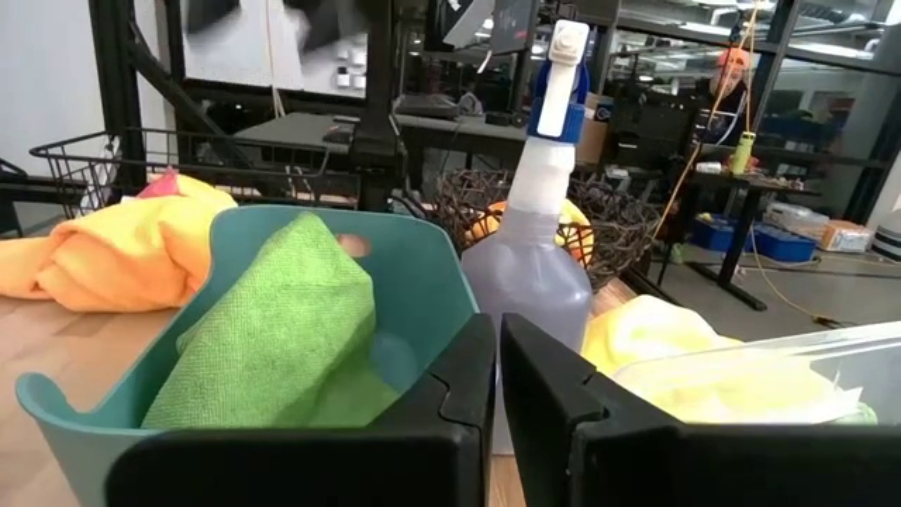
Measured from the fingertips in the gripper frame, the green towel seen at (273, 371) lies 4in to the left, 4in down and 4in forward.
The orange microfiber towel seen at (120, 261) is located 17in from the end effector's fingertips.
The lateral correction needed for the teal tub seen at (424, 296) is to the left.
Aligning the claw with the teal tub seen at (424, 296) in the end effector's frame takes 2in to the left and 4in down.
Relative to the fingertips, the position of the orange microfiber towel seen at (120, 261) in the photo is higher.
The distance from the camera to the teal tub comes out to 15in.
